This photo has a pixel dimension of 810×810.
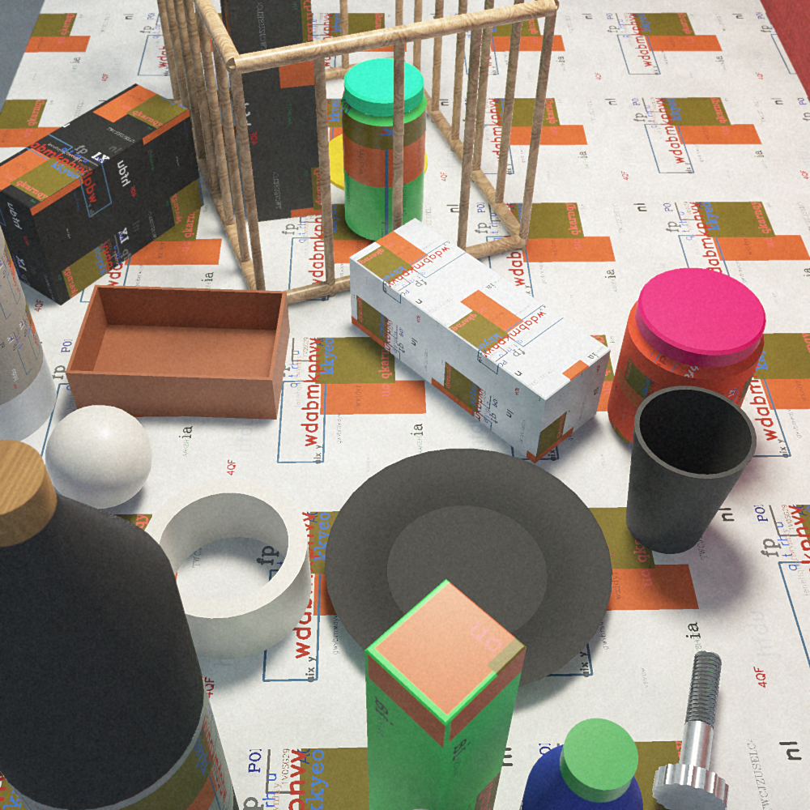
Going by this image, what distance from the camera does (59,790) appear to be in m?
0.399

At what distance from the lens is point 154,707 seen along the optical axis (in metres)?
0.389

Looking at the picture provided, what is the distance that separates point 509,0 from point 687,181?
0.345m

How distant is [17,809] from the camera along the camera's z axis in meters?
0.568

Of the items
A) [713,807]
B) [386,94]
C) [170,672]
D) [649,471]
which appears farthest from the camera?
[386,94]

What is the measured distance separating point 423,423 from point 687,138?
428 millimetres

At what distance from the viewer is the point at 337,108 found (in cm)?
100.9

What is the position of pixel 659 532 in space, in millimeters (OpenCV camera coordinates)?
(159, 80, 662)

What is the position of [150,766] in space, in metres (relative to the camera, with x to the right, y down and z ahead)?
(-0.099, 0.140, 0.411)

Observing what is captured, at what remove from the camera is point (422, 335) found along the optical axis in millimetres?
748

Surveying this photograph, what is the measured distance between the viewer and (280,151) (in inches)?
33.35

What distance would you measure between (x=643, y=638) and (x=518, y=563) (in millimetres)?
88

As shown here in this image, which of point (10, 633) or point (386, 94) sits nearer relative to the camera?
point (10, 633)

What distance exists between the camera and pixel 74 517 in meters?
0.352

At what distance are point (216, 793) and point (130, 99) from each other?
567 mm

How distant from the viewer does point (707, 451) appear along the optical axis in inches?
26.44

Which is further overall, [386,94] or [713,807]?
[386,94]
